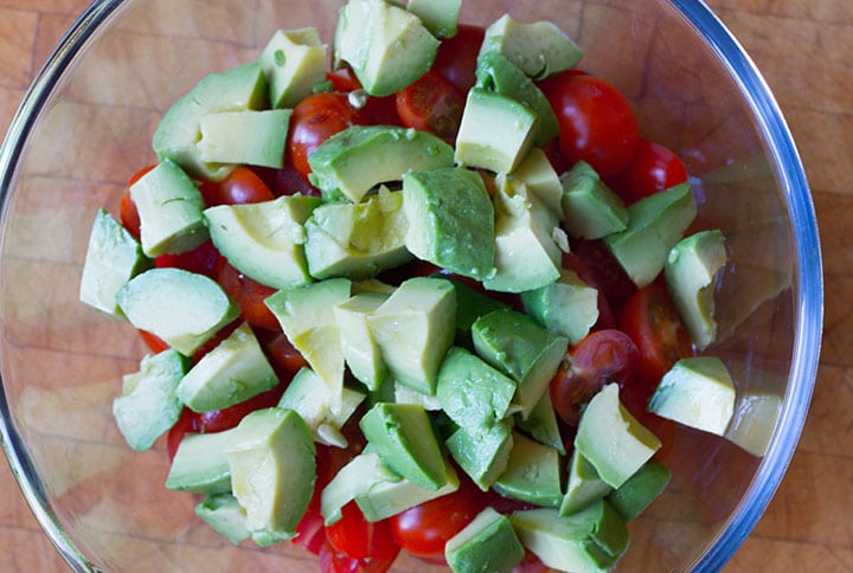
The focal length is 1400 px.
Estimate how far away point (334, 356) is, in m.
0.344
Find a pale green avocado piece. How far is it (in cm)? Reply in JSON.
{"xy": [363, 152], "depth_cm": 33.7}
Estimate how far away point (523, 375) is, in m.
0.329
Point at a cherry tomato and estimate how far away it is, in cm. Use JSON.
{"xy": [592, 121], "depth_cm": 36.4}
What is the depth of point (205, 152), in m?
0.356
